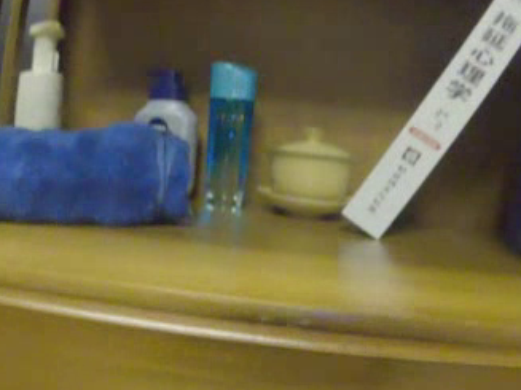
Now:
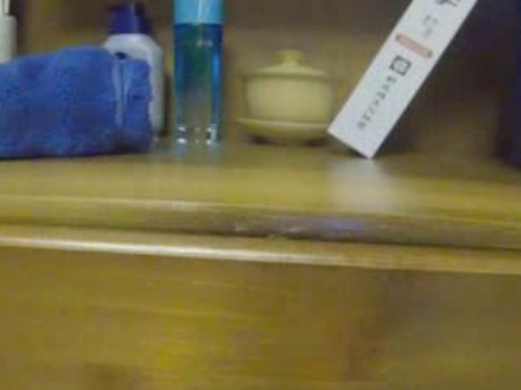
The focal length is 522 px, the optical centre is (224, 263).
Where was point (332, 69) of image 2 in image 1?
[351, 146]
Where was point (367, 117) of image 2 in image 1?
[377, 201]
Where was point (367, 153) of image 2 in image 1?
[375, 235]
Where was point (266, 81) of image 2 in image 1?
[290, 159]
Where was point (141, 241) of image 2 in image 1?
[184, 324]
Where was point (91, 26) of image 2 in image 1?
[132, 86]
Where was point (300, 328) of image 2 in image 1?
out of view
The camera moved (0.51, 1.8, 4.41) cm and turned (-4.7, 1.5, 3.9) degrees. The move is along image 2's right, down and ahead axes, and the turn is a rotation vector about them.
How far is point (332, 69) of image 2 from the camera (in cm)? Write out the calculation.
Match in image 1: (351, 146)
Lens distortion: too large to triangulate
Estimated depth ≈ 44.6 cm
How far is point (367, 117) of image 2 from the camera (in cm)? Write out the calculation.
Match in image 1: (377, 201)
Lens distortion: too large to triangulate
Estimated depth ≈ 30.4 cm
